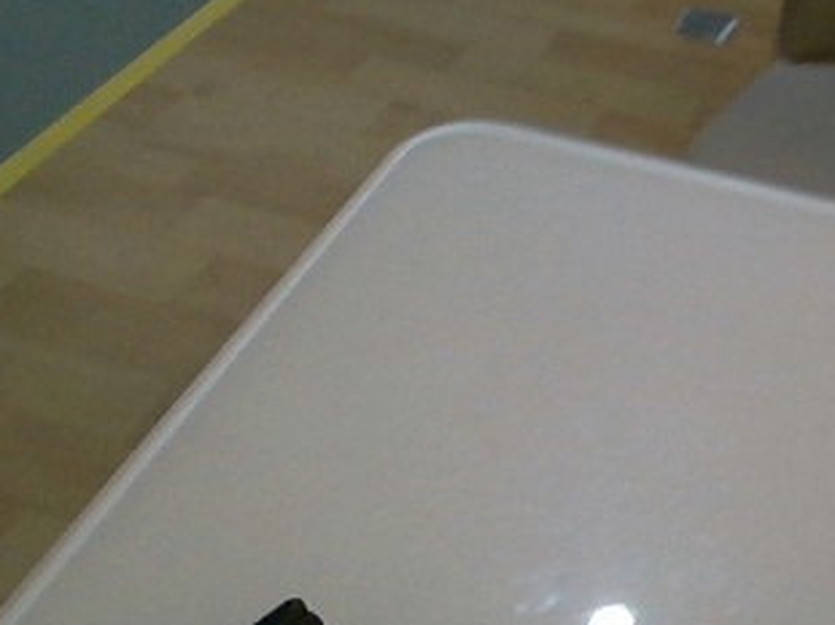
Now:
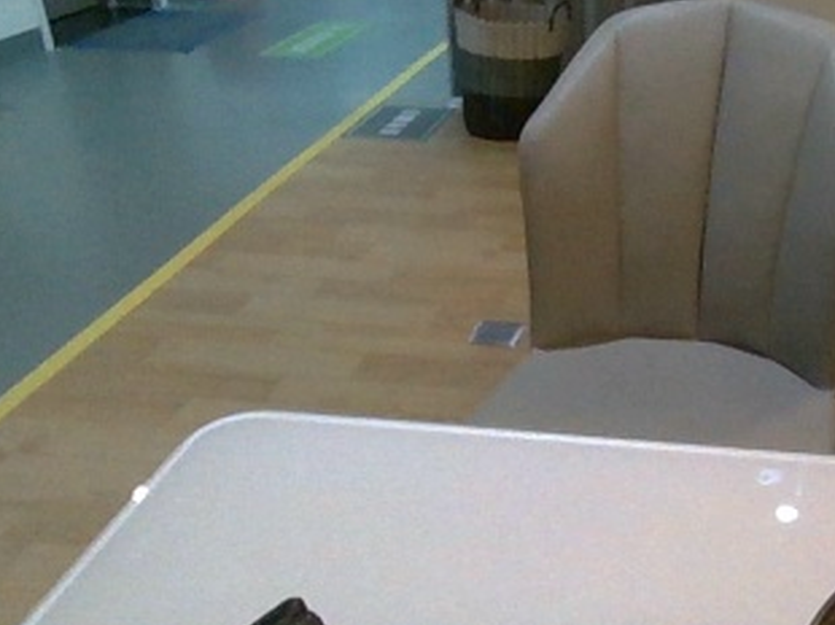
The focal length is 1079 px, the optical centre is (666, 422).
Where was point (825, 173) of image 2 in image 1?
out of view
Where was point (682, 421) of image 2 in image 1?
out of view
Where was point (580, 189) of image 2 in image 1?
out of view
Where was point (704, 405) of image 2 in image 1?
out of view
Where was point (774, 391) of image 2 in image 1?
out of view
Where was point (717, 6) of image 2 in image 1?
out of view
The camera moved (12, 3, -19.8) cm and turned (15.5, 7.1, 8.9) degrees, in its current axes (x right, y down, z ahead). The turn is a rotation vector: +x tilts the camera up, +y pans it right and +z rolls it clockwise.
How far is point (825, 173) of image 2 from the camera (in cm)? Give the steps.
Match in image 1: out of view, so can't triangulate
Depth ≈ 138.3 cm
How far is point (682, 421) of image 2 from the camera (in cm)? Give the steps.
Match in image 1: out of view, so can't triangulate
Depth ≈ 143.3 cm
